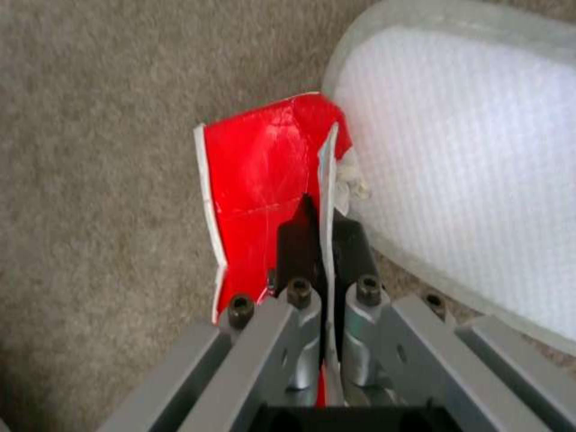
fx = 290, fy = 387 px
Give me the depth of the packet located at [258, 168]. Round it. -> 15 cm.
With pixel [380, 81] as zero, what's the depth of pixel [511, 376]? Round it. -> -8 cm.
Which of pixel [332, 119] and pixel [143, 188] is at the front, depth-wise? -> Pixel [332, 119].
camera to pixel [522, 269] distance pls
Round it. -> 14 cm.
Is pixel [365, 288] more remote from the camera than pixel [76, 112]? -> No.
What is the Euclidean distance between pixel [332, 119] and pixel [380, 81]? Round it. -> 3 cm.
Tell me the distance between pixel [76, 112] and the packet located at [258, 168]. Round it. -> 12 cm.
